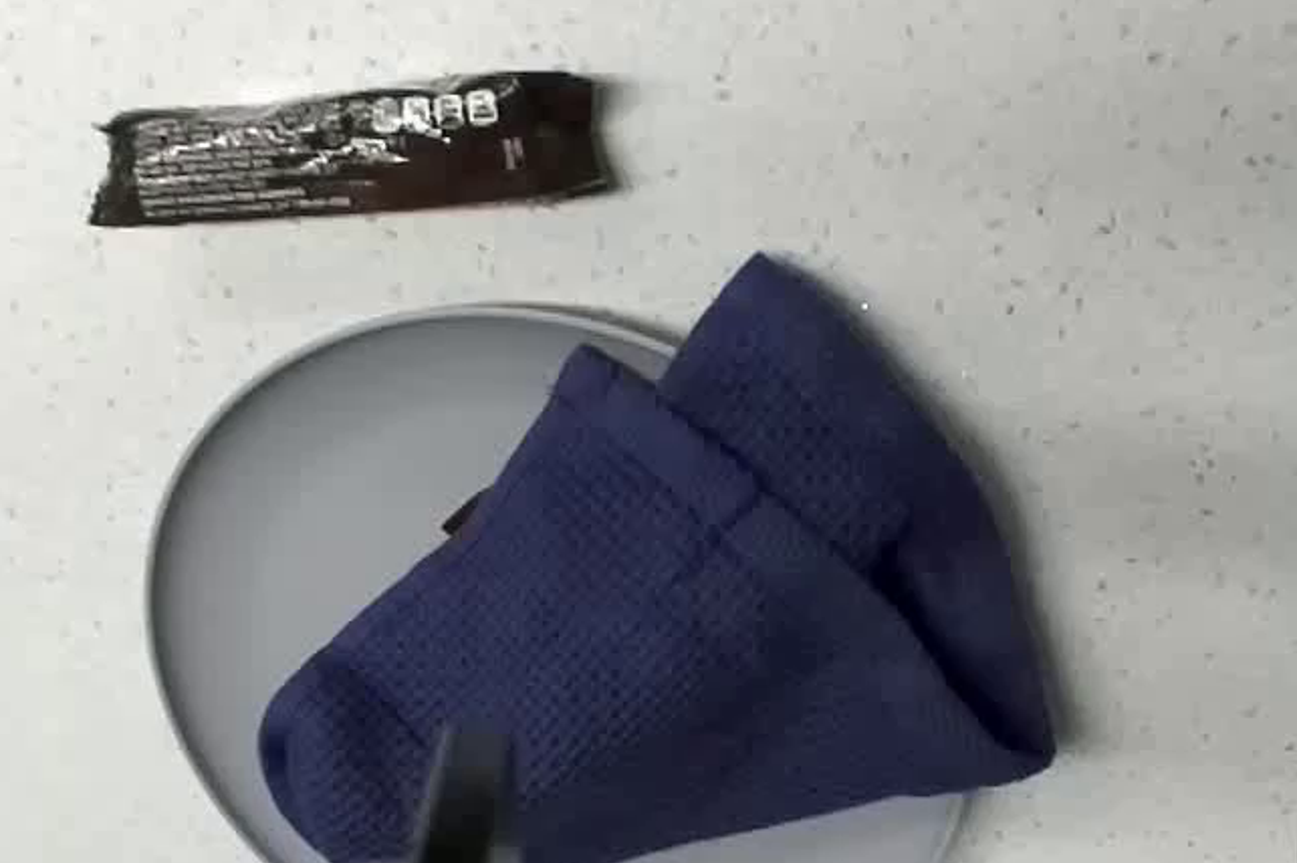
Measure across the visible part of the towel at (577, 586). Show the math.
Physical size ≈ 18.4 cm
Endpoints: (331, 641), (983, 497)
Apparent size = √((983 − 331)² + (641 − 497)²) = 668 px
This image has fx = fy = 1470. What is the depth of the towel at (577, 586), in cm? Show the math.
Depth = focal length × physical size / apparent size = 1470 × 18.4 / 668 = 40.5 cm
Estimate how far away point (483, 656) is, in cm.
40.3
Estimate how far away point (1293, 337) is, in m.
0.363
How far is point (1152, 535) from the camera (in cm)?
39.9
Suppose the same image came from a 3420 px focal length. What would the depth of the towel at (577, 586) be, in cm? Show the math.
Depth = focal length × physical size / apparent size = 3420 × 18.4 / 668 = 94.2 cm
